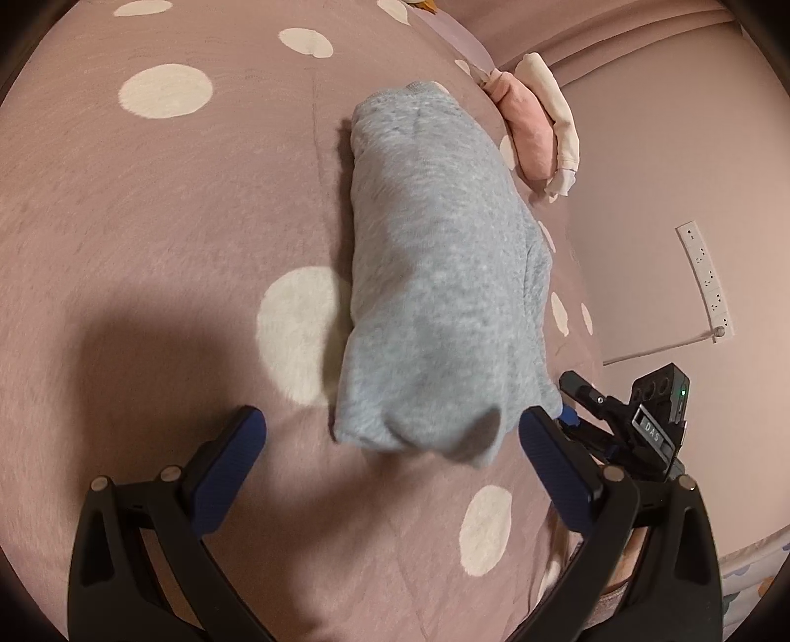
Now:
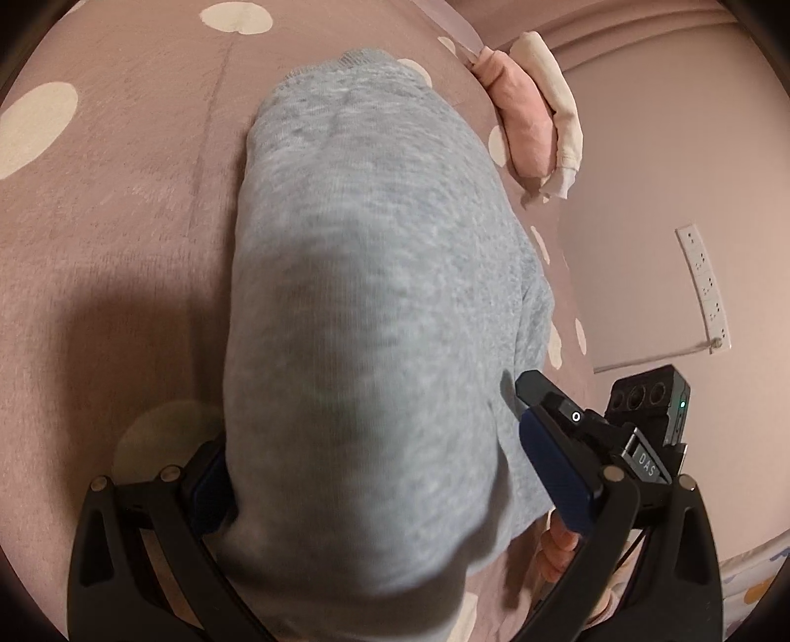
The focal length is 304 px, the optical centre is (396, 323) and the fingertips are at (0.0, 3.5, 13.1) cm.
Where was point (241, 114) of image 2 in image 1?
[334, 117]
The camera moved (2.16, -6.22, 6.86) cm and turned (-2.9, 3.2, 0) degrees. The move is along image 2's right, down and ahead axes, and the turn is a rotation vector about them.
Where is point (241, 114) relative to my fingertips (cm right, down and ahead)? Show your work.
Match in image 1: (334, 117)
Lens distortion: too large to triangulate
Estimated depth ≈ 11.9 cm
Right of the camera ≈ -8.3 cm
Down from the camera ≈ -11.3 cm
Offset = (right, down, depth) - fingertips = (-8.3, -11.3, 11.9) - (0.0, 3.5, 13.1) = (-8.3, -14.8, -1.2) cm
Would closing now pinch that exact spot? no
